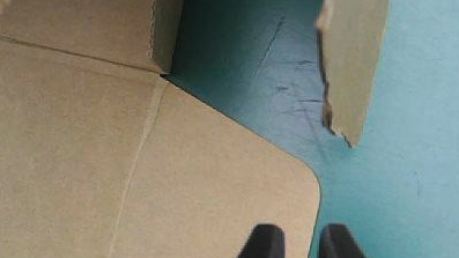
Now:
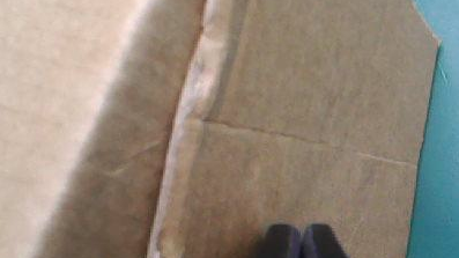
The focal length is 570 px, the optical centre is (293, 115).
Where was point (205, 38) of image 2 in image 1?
out of view
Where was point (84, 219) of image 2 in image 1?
out of view
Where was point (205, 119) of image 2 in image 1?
out of view
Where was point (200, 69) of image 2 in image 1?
out of view
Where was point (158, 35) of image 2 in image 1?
out of view
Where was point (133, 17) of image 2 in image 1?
out of view
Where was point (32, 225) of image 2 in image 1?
out of view
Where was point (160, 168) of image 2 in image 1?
out of view
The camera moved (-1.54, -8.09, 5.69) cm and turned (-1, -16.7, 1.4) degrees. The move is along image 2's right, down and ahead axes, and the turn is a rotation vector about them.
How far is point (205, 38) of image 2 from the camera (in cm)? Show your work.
Match in image 1: out of view, so can't triangulate
Estimated depth ≈ 9.4 cm
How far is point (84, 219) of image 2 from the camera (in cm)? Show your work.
Match in image 1: out of view, so can't triangulate
Estimated depth ≈ 8.1 cm
